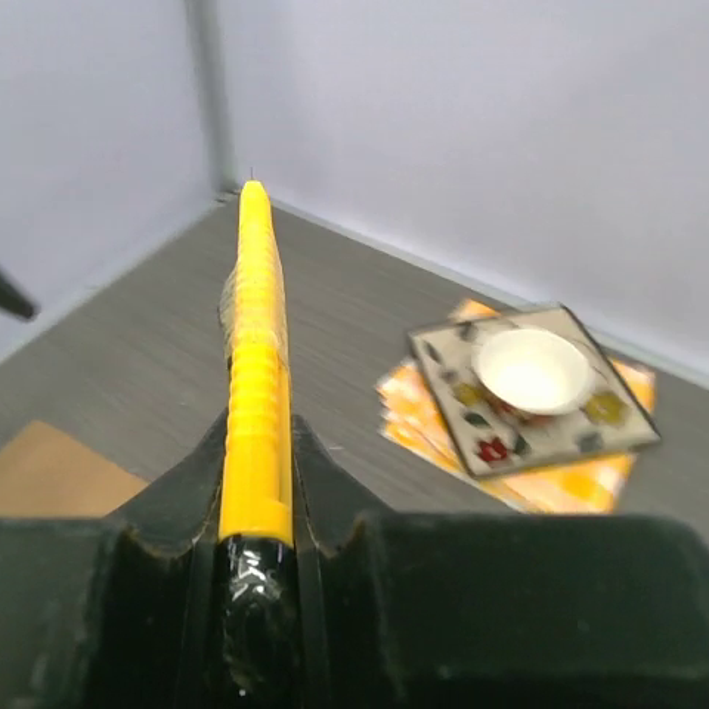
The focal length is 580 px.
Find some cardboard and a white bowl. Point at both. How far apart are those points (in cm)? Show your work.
Cardboard: at (45, 473), depth ≈ 34.4 cm
White bowl: at (533, 370), depth ≈ 60.9 cm
Difference in the image plane ≈ 41.6 cm
Depth difference = 60.9 - 34.4 = 26.5 cm
Total distance = sqrt(difference in the image plane^2 + depth difference^2) = sqrt(41.6^2 + 26.5^2) = 49.3 cm
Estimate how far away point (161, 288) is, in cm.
85.5
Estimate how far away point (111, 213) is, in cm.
89.3
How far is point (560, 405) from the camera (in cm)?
57.4
